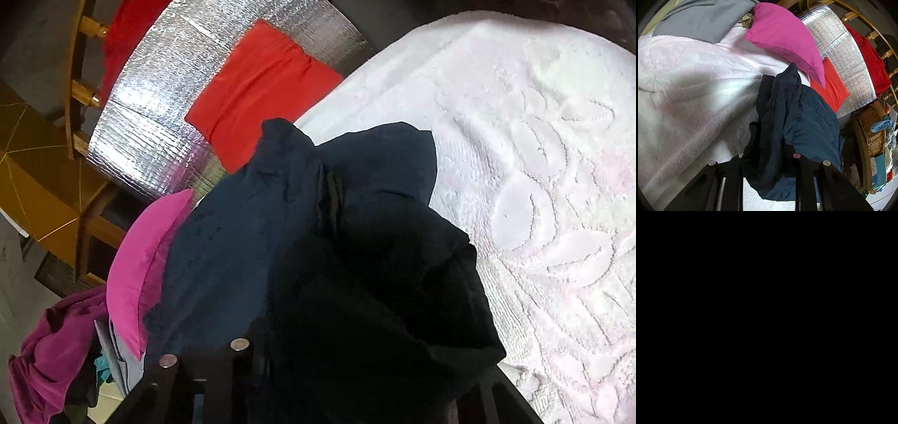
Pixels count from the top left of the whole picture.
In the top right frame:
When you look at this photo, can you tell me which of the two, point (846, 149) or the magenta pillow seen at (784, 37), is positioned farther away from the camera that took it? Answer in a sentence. For point (846, 149) versus the magenta pillow seen at (784, 37), the deeper object is point (846, 149).
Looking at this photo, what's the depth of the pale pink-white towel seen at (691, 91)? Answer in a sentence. The range from the camera to the pale pink-white towel seen at (691, 91) is 4.4 inches.
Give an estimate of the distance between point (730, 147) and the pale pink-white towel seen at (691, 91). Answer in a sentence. The pale pink-white towel seen at (691, 91) lies at a distance from point (730, 147) of about 4.0 inches.
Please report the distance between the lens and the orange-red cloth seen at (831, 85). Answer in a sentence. The distance between the lens and the orange-red cloth seen at (831, 85) is 23.5 inches.
